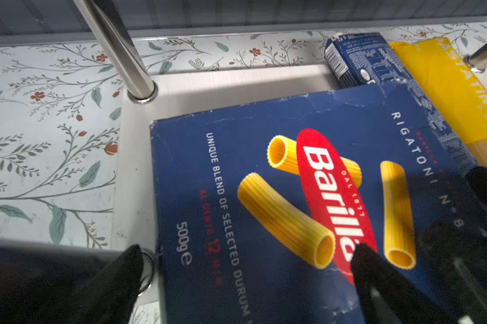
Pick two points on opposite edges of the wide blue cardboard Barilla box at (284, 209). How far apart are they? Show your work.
True size: about 18.4 cm
Edges: (157, 221), (472, 193)
Size in pixels = sqrt((472 - 157)^2 + (221 - 193)^2) = 316 px
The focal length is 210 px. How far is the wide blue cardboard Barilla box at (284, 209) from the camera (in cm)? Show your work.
Depth = focal length * true size / size in pixels = 210 * 18.4 / 316 = 12.2 cm
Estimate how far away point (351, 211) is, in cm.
11.7
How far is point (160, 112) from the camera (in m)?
0.217
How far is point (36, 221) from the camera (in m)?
0.219
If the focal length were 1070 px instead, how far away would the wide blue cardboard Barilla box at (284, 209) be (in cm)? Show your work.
Depth = focal length * true size / size in pixels = 1070 * 18.4 / 316 = 62.3 cm
